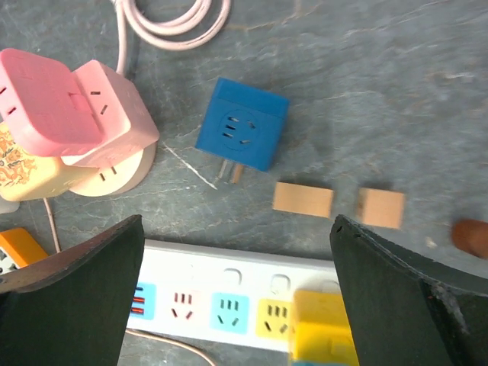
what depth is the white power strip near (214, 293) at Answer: 28.8 cm
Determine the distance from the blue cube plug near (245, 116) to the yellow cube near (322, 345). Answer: 16.9 cm
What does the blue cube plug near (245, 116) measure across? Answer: 5.9 cm
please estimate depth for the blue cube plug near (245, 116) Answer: 25.0 cm
